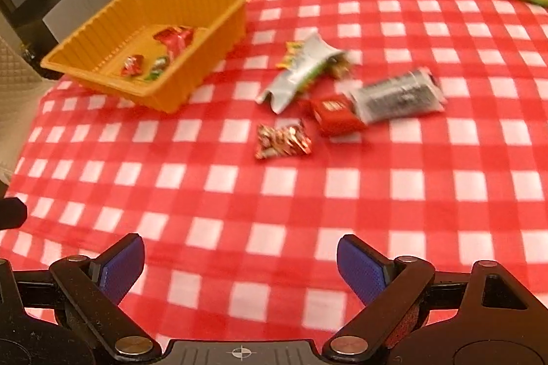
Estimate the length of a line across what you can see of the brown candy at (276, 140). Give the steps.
Physical size ≈ 4.6 cm
Edges: (258, 142), (310, 139)
Size in pixels = √((310 - 258)² + (142 - 139)²) = 52 px
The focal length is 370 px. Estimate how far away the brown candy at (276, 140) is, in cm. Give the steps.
Distance = focal length × physical size / size in pixels = 370 × 4.6 / 52 = 32.7 cm
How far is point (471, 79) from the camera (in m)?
0.313
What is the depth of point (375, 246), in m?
0.252
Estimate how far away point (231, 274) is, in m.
0.269
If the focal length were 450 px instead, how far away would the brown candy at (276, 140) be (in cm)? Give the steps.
Distance = focal length × physical size / size in pixels = 450 × 4.6 / 52 = 39.8 cm
